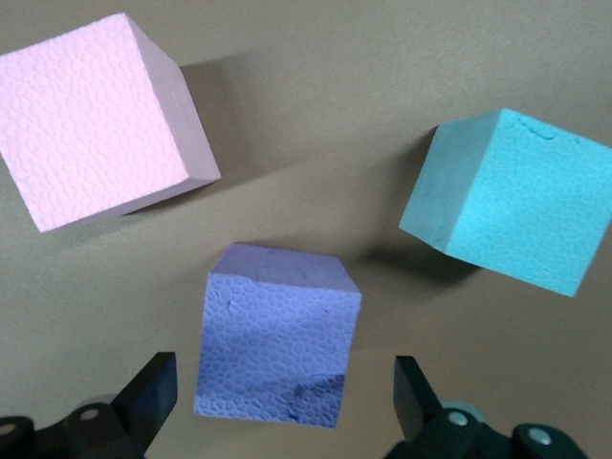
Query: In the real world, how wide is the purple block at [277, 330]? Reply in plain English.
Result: roughly 58 mm
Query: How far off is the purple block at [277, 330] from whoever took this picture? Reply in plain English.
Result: Maybe 142 mm.
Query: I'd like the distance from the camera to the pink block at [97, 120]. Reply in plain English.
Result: It's roughly 127 mm from the lens.
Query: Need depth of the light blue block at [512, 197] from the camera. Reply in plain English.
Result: That's 140 mm.
